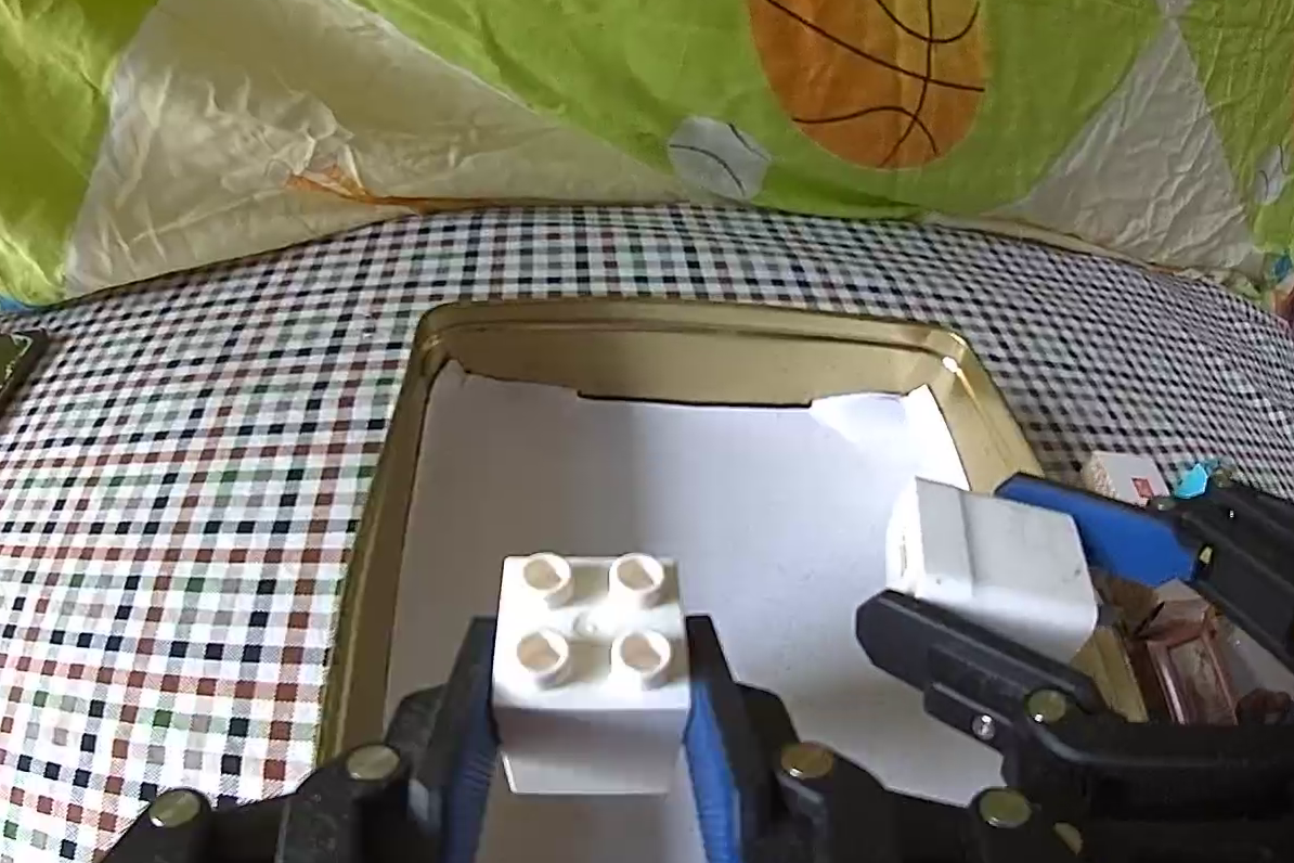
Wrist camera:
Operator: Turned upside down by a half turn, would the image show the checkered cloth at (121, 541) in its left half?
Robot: No.
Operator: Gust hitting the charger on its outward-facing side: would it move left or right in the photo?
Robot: Left.
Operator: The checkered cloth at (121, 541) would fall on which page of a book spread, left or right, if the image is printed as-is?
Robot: Left.
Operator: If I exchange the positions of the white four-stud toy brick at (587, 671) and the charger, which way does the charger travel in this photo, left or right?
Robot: Left.
